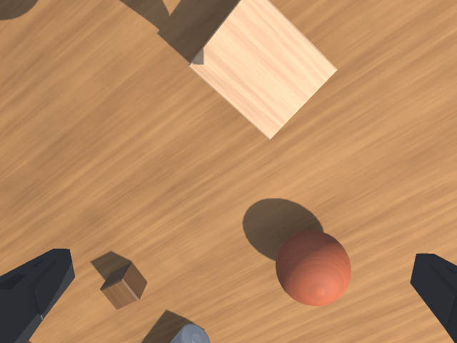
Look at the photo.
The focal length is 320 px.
Query: I need the approach-axis distance from the fingertips to the ball @ (x=313, y=268). Use inches. Answer in JSON.
Result: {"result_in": 4.1}
Query: I need the approach-axis distance from the fingertips to the block @ (x=262, y=65). Use inches. Answer in JSON.
Result: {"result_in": 4.6}
Query: I need the approach-axis distance from the fingertips to the block @ (x=124, y=286). Use inches. Answer in JSON.
Result: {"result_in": 5.4}
Query: I need the approach-axis distance from the fingertips to pixel (x=241, y=66). Use inches. Answer in JSON.
Result: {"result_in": 4.6}
